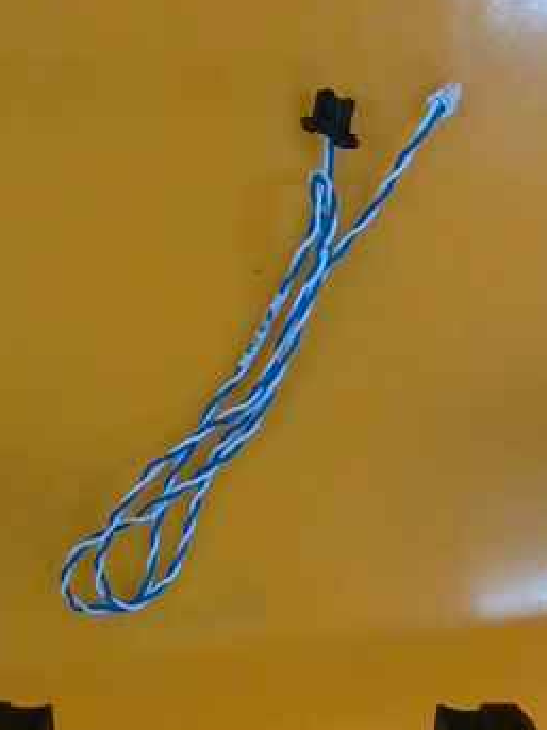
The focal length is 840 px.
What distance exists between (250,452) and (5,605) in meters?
0.080

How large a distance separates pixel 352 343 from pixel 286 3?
8.3 centimetres

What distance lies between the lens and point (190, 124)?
19.1 centimetres

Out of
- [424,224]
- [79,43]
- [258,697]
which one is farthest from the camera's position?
[258,697]

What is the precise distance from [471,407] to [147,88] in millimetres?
115

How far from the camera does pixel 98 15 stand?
180 mm

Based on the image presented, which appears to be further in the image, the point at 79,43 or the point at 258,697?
the point at 258,697

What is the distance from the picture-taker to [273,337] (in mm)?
210

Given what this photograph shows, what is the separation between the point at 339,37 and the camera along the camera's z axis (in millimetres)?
187

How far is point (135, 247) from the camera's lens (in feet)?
0.654

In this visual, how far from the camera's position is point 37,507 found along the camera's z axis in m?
0.220

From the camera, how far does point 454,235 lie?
0.676ft

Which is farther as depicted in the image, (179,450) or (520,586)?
(520,586)

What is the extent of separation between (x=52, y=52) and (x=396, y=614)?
17.4 cm

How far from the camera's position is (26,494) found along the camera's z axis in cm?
21.9

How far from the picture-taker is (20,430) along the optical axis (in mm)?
213

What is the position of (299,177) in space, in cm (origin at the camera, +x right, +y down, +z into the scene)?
(0.6, -4.4, 19.7)

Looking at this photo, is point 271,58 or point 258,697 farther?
point 258,697

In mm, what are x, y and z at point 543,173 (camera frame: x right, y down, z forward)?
(65, -47, 203)

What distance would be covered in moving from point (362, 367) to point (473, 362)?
29 mm

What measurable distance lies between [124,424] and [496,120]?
0.118m

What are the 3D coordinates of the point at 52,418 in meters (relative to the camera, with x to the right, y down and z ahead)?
(-0.056, 0.013, 0.212)

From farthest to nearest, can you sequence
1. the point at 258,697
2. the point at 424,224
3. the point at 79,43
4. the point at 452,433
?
the point at 258,697
the point at 452,433
the point at 424,224
the point at 79,43
